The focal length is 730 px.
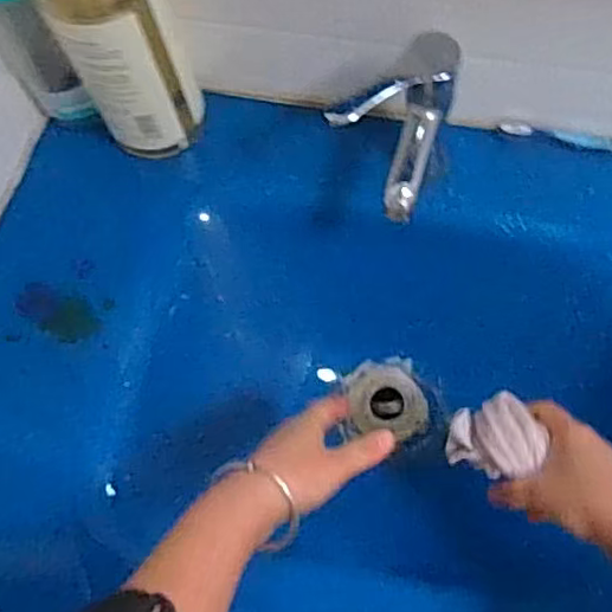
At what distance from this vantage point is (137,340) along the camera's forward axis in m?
0.698

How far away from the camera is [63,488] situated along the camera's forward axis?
0.690m

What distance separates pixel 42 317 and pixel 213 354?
15.7 centimetres

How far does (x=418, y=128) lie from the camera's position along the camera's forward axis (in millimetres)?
580

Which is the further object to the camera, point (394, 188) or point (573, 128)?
point (573, 128)

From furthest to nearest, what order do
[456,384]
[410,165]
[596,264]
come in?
1. [456,384]
2. [596,264]
3. [410,165]

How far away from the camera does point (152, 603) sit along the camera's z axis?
40.8 cm

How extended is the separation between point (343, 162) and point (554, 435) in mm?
331

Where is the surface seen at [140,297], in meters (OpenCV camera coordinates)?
(-0.153, -0.012, 0.703)

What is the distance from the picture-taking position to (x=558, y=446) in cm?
53.0

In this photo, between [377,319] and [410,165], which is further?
[377,319]

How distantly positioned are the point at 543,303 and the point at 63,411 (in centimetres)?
45.7

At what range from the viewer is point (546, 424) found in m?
0.552

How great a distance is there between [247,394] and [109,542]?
0.171 m

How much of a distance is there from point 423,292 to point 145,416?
29.5cm

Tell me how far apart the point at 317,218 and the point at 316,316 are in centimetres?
10.3

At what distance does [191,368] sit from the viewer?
715 mm

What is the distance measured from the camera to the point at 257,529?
0.470m

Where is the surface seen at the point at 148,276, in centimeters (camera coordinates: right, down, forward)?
(-14.7, -3.2, 70.9)

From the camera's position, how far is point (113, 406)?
696 mm

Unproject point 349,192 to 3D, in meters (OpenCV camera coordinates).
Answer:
(0.046, -0.118, 0.732)

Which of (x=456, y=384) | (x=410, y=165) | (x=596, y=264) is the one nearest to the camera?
(x=410, y=165)

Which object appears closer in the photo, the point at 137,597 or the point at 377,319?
the point at 137,597
